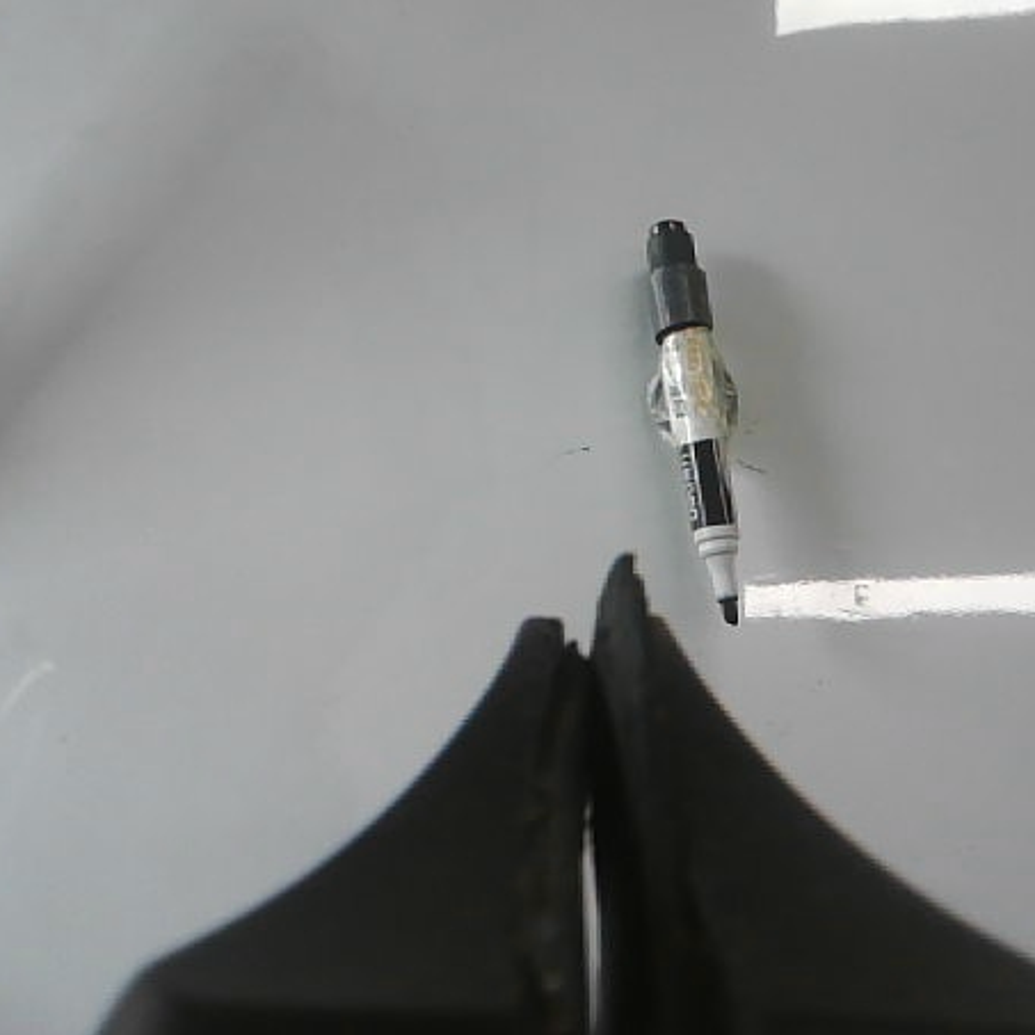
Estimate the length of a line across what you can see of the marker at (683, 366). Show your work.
Actual size ≈ 11.5 cm
Opposite edges: (648, 235), (737, 561)
Size in the image = √((737 - 648)² + (561 - 235)²) = 338 px
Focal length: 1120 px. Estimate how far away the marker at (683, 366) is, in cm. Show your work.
Distance from the camera = focal length × actual size / size in the image = 1120 × 11.5 / 338 = 38.1 cm
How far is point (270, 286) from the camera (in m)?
0.402
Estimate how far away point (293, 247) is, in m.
0.405
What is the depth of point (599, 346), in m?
0.392
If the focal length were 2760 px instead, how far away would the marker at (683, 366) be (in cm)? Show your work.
Distance from the camera = focal length × actual size / size in the image = 2760 × 11.5 / 338 = 93.9 cm
